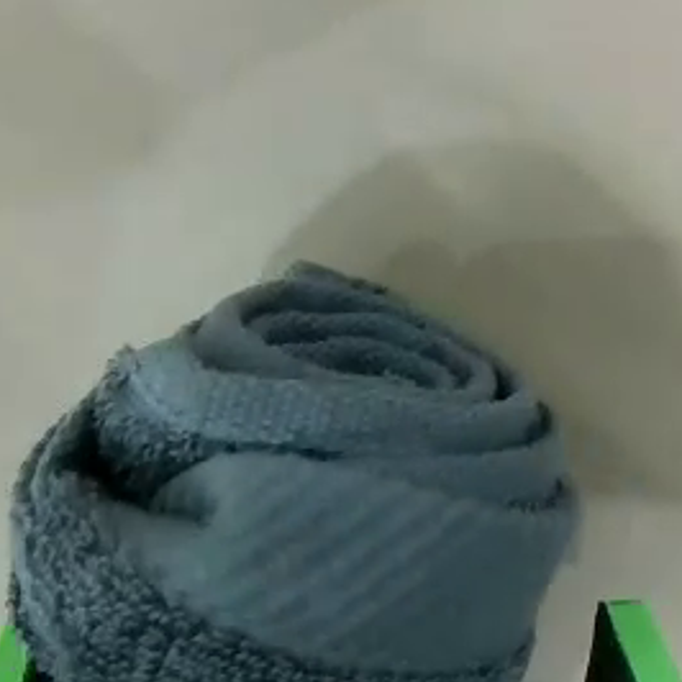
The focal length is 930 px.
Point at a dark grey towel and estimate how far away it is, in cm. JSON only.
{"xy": [296, 532], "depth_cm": 10.0}
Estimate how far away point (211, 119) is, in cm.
16.0
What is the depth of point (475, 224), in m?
0.153
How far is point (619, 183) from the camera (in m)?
0.144
